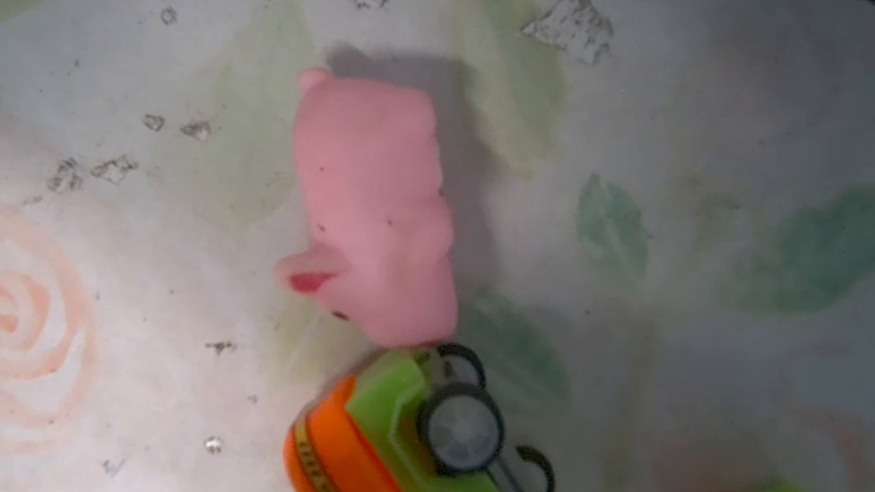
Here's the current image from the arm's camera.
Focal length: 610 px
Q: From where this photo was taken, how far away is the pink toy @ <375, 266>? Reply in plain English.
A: The camera is 11.1 cm from the pink toy @ <375, 266>.
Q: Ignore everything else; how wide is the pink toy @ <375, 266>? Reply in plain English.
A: Just about 2.8 cm.
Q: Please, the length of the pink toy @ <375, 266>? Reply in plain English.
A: 4.3 cm.
